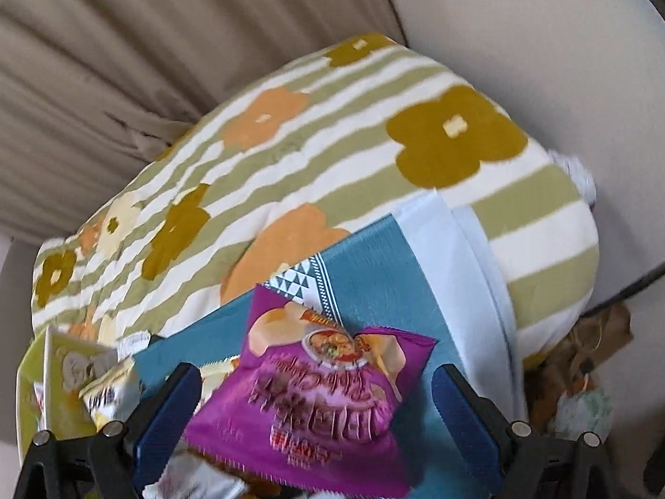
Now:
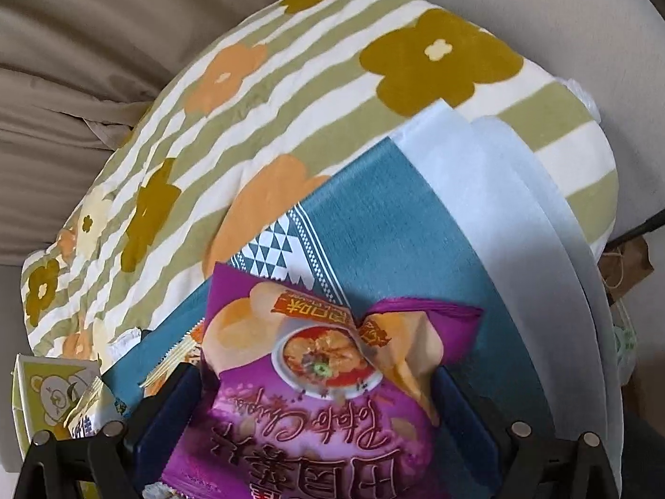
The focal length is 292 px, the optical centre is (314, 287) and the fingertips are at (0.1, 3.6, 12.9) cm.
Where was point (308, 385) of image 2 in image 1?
[324, 359]
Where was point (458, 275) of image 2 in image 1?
[423, 317]
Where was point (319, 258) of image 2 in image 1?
[328, 295]
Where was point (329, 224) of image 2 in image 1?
[339, 271]
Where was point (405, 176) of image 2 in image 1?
[398, 244]
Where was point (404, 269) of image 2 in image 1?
[386, 309]
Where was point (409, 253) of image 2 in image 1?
[391, 298]
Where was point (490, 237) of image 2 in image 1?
[449, 295]
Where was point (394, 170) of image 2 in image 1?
[390, 239]
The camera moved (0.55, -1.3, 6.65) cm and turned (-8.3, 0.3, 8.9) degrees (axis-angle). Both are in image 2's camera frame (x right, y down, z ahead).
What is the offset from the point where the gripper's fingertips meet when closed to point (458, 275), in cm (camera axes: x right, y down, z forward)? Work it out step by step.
In image 1: (423, 317)
Lens distortion: too large to triangulate
Depth by eye: about 13.1 cm
Right of the camera: about 7.1 cm
Down from the camera: about -0.6 cm
Offset = (right, down, depth) - fingertips = (7.1, -0.6, 13.1) - (0.1, 3.6, 12.9) = (7.0, -4.2, 0.2) cm
If I closed now, would that point be between the fingertips? no
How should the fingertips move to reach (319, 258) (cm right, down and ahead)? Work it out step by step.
In image 1: (328, 295)
Lens distortion: small
Corrected for the turn = (328, 295) rotated by (8.3, -0.3, -8.9) degrees = (324, 251)
Disparity in y = 251 - 258 = -7 px, too small to triangulate
Depth by eye: about 17.5 cm
Right of the camera = (x - centre x) * depth / focal length = (319 - 314) * 17.5 / 292 = 0.3 cm
Down from the camera = (y - centre y) * depth / focal length = (258 - 287) * 17.5 / 292 = -1.7 cm
Offset = (right, down, depth) - fingertips = (0.3, -1.7, 17.5) - (0.1, 3.6, 12.9) = (0.2, -5.3, 4.6) cm
If I closed now, would that point be between the fingertips? no
